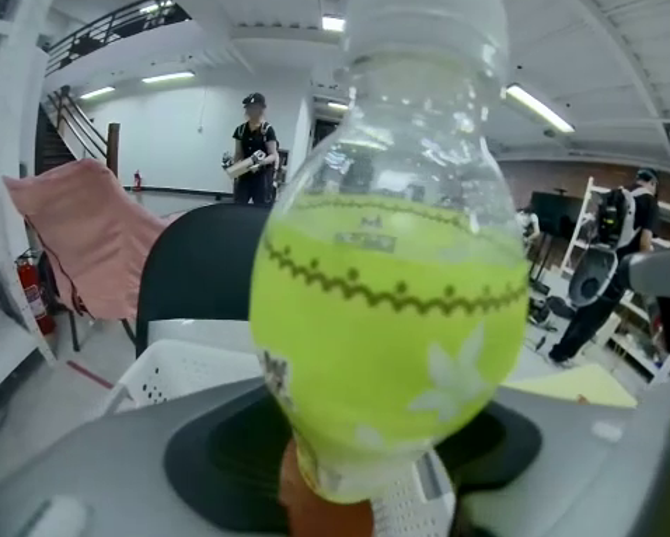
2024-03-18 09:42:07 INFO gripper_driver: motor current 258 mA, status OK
Query: I need to know: is the surface at (397,375) nearer the camera than the surface at (279,104) is?
Result: yes
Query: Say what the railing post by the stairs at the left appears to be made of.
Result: Brown wood
Query: Say how far the surface at (220,161) is from the spot at (182,368). Use millimetres.
Result: 4279 mm
Query: How far into the scene is the spot at (182,368), counting from the camera in millimetres?
Result: 258 mm
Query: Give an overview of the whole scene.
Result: A clear container of bright yellow-green liquid, decorated with a dark scalloped band and pale flowers, fills the middle of the view. Behind it are a dark chair back, a white perforated container and a chair draped in pink cloth. Two people in dark clothes and caps stand farther back, one holding a device and the other wearing a backpack near some shelves.
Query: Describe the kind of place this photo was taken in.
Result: It is a large indoor workshop-like room with white walls, ceiling strip lights and a staircase to an upper level.
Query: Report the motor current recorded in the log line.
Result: 258 mA
